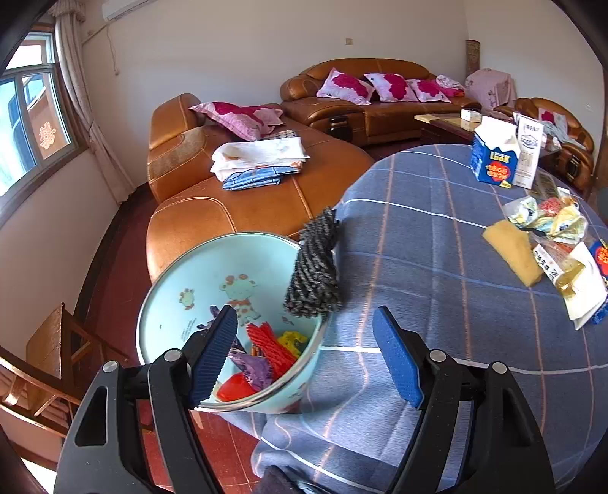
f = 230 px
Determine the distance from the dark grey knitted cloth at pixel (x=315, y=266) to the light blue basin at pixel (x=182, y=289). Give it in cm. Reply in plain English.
21 cm or so.

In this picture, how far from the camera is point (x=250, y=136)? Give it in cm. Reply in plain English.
I'd say 123 cm.

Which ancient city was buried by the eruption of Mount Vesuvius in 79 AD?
Pompeii was buried by that eruption, along with nearby towns such as Herculaneum.

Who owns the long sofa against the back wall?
I can't tell from the photo.

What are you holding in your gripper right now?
Nothing, it's empty.

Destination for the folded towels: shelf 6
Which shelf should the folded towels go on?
Shelf 6.

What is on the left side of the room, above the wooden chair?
A window.

